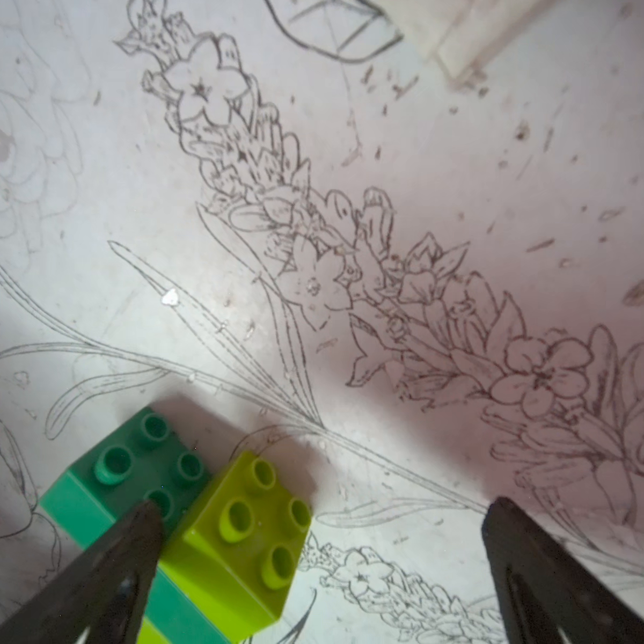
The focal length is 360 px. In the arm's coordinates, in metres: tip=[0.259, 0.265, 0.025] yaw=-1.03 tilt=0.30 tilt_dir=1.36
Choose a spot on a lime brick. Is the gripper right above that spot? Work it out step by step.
Lime brick: at (229, 557)
Where the gripper would land: (338, 473)
Offset right in the image ≈ -0.023 m
Offset up in the image ≈ -0.007 m
Image right, in the arm's axes = (cos(yaw), sin(yaw)) = (cos(-1.03), sin(-1.03)) = (0.515, -0.857)
Image up, in the arm's axes = (-sin(yaw), cos(yaw)) = (0.857, 0.515)
Move = offset right × image right + offset up × image up = -0.023 × (0.515, -0.857) + (-0.007) × (0.857, 0.515) = (-0.018, 0.016) m
New position = tip + move = (0.259, 0.265) + (-0.018, 0.016) = (0.241, 0.281) m
Length of the move = √((-0.018)² + 0.016²) = 0.024 m
Lined up (within 0.02 m)? 0.024 ≥ 0.02, so no
